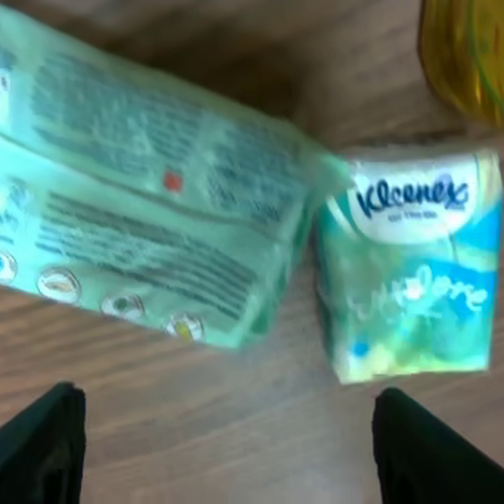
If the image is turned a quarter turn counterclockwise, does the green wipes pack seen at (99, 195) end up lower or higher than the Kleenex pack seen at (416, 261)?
Lower.

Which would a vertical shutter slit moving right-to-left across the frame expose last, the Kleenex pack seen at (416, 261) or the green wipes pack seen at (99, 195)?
The green wipes pack.

